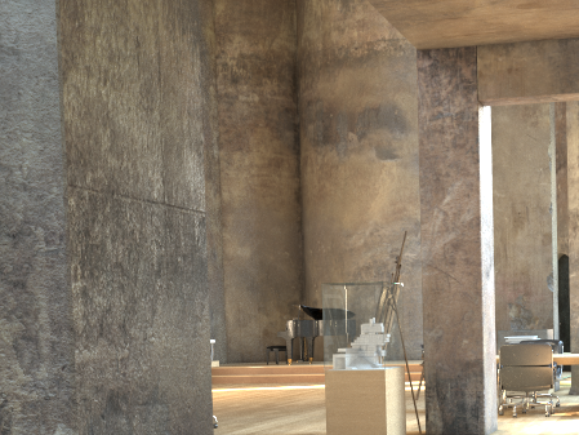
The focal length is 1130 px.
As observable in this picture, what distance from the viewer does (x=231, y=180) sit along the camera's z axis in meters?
27.2

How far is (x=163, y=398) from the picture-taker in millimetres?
4488

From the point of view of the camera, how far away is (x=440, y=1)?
9.88 m

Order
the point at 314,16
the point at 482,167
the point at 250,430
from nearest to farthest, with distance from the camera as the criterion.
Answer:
the point at 482,167 < the point at 250,430 < the point at 314,16

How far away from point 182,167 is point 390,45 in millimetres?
21391

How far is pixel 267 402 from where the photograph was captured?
17410 millimetres

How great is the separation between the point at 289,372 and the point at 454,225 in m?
12.9

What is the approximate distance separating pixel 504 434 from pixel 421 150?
2973 mm

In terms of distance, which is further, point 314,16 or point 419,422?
point 314,16

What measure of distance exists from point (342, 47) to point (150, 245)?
72.8 ft

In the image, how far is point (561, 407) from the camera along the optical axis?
14.4 meters

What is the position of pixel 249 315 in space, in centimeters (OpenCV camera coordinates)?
(-94, 230, 2693)

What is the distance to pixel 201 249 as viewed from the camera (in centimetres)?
493

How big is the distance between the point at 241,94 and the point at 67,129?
23.6m

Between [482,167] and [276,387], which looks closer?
[482,167]

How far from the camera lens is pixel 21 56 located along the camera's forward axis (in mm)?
4045

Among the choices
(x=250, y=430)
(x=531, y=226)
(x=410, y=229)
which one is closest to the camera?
(x=250, y=430)

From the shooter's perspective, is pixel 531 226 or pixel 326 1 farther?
pixel 326 1

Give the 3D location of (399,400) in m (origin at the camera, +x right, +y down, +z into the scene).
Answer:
(1.05, 1.77, 10.89)

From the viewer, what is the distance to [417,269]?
25209 mm

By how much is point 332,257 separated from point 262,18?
19.4 ft

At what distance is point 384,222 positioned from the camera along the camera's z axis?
1002 inches

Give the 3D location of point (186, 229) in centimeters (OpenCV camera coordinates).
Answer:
(-42, 5, 481)
